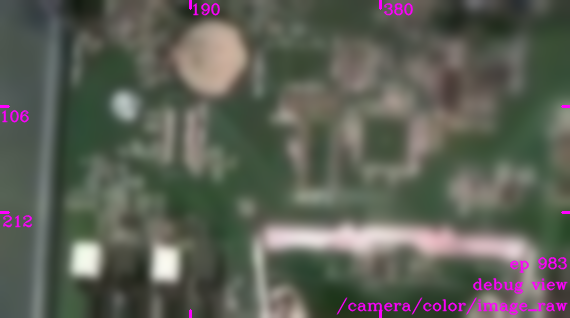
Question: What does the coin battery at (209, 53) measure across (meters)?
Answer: 0.022 meters

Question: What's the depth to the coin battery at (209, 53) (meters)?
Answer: 0.241 meters

